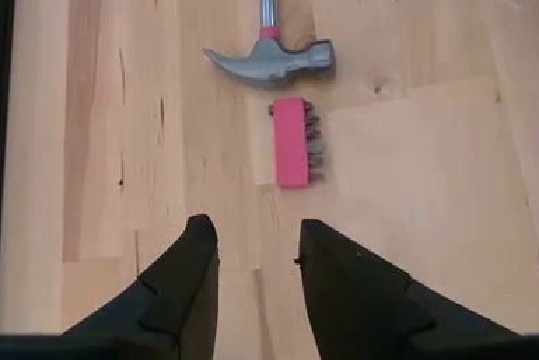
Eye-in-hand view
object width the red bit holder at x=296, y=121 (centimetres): 2.4
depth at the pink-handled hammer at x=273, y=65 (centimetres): 25.4
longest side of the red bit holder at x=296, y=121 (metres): 0.050
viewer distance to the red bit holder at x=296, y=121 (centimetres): 25.0
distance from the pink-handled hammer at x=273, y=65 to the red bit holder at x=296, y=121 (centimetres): 3.4
